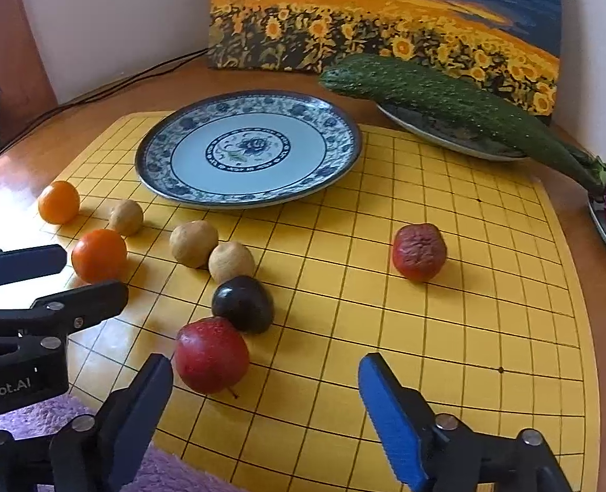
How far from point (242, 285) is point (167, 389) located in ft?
0.19

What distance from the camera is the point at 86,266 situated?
0.14 meters

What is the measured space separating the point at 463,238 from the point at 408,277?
0.207 ft

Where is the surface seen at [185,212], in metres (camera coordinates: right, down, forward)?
(-0.077, -0.023, 0.203)

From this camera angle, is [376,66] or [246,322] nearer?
[246,322]

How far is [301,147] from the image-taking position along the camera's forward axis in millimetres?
245

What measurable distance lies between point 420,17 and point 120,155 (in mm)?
380

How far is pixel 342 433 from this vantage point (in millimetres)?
118

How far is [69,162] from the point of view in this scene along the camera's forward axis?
0.870ft

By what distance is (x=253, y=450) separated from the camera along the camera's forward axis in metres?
0.11

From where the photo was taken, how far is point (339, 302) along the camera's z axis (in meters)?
0.16

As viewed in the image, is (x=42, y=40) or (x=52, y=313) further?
(x=42, y=40)

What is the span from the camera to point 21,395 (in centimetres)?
6.1

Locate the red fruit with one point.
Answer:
(212, 354)

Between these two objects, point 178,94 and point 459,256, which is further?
point 178,94

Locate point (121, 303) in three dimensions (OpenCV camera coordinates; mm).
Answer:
(-88, 27, 138)

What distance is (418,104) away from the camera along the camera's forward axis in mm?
249

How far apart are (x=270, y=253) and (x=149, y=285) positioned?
0.235 feet
